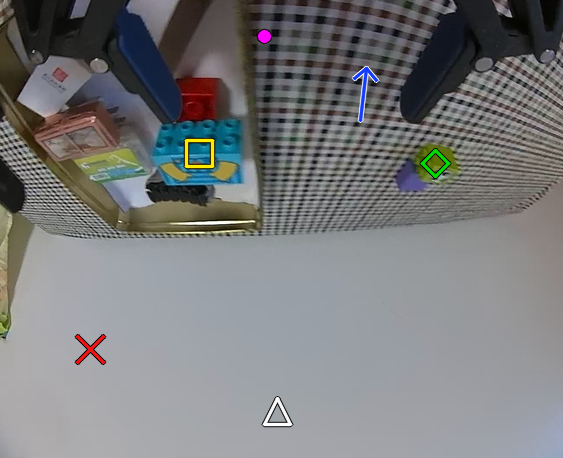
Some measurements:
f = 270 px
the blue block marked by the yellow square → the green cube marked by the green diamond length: 21.6 centimeters
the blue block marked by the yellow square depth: 15.3 centimeters
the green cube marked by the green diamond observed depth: 22.7 centimeters
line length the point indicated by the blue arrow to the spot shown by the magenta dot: 7.7 centimeters
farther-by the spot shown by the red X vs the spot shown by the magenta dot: 21.3 centimeters
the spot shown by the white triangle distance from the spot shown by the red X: 33.6 centimeters
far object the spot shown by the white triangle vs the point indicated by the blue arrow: The spot shown by the white triangle
